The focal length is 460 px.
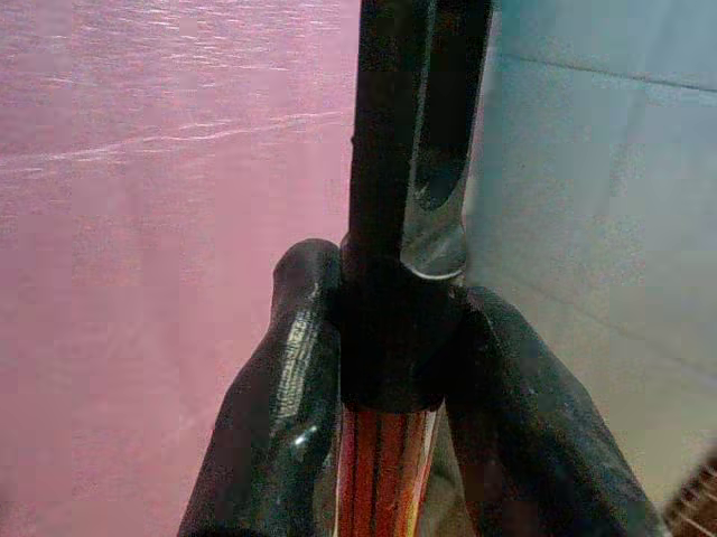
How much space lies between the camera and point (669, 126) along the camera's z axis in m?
0.355

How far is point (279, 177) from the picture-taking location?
24.0 cm

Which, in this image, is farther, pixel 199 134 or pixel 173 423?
pixel 173 423

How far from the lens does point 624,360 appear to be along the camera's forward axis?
18.26 inches

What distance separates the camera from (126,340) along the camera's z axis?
0.212 meters

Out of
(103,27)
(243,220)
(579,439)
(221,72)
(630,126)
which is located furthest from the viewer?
(630,126)

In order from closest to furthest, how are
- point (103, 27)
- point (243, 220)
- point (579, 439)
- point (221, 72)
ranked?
point (579, 439) < point (103, 27) < point (221, 72) < point (243, 220)

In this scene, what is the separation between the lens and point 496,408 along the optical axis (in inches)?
2.52

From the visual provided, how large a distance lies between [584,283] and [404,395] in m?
0.440

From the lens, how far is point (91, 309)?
19.5 cm

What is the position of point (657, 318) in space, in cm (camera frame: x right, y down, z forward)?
(27.4, 4.9, 42.3)

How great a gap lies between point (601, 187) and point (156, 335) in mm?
384

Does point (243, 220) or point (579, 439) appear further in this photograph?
point (243, 220)

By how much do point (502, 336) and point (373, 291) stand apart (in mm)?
21

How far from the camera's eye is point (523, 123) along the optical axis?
1.446 feet

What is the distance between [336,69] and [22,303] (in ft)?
0.581

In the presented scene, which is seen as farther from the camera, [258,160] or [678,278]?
[678,278]

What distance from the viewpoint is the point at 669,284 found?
40.3 centimetres

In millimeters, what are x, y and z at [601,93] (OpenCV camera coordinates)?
(200, -144, 381)

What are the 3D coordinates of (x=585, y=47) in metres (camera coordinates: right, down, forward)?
(0.184, -0.180, 0.375)

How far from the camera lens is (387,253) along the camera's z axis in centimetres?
6.7

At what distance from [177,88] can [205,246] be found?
7.4 cm

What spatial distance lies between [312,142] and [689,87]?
0.290 metres
